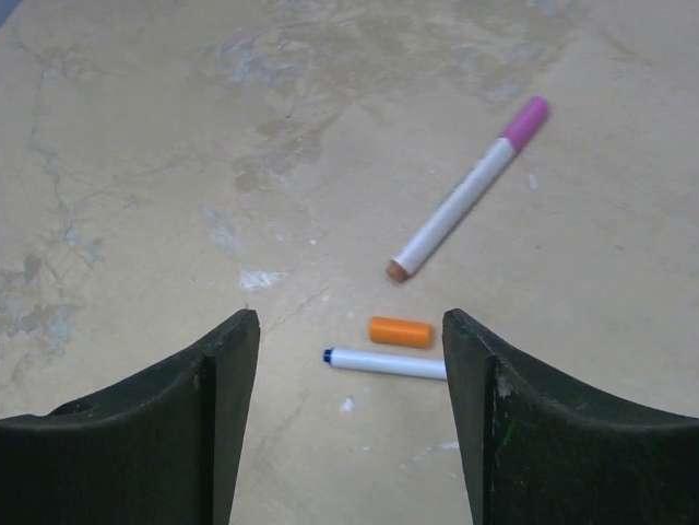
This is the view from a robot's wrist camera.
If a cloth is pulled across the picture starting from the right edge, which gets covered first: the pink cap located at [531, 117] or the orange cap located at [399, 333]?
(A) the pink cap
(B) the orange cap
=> A
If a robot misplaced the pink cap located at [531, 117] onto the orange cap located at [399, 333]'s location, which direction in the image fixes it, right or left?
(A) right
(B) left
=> A
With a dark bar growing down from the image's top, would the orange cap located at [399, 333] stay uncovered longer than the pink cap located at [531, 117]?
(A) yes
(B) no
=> A
